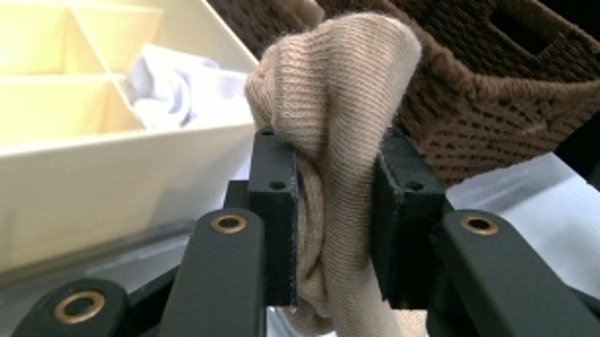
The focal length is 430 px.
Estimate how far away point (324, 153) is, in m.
0.096
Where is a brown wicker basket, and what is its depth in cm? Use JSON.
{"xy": [493, 40], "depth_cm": 53.8}
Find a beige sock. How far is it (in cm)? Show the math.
Position in the image: (328, 79)
Opposite edges: (333, 20), (337, 336)
Apparent span = √((337 − 333)² + (336 − 20)²) = 316 px
Actual span ≈ 7.1 cm
Distance = focal length × actual span / apparent span = 430 × 7.1 / 316 = 9.7 cm
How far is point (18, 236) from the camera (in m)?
0.153
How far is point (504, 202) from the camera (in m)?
0.384
